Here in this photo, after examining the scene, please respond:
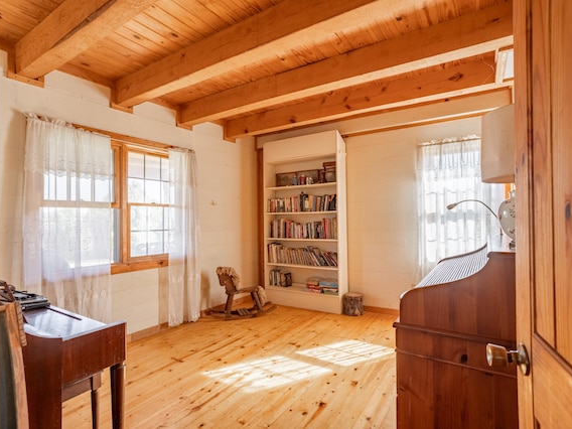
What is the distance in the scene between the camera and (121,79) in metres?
2.96

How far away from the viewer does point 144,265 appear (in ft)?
10.6

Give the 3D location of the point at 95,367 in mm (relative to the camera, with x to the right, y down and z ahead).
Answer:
(-830, 663, 1290)

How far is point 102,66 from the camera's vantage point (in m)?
2.73

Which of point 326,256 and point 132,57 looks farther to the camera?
point 326,256

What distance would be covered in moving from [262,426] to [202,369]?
0.88m

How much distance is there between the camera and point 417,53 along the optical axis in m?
2.27

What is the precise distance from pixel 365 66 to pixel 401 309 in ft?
6.59

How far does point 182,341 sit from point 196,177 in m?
1.89

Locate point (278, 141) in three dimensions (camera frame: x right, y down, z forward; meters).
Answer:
(-0.11, -1.07, 4.39)

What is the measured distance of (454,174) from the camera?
11.3 feet

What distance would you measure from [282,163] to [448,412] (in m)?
3.86

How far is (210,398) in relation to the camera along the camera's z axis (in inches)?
80.6

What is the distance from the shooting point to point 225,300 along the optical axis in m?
4.19

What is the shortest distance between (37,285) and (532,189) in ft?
10.2

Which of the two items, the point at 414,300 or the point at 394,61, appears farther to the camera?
the point at 394,61

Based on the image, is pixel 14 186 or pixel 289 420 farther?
pixel 14 186

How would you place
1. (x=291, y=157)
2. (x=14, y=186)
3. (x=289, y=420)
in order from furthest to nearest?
1. (x=291, y=157)
2. (x=14, y=186)
3. (x=289, y=420)

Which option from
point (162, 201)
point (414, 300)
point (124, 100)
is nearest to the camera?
point (414, 300)

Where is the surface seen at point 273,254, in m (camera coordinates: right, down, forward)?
(-0.19, 0.60, 4.48)

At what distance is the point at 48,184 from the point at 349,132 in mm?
3384

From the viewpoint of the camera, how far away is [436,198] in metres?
3.54

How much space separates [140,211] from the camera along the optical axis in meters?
3.29
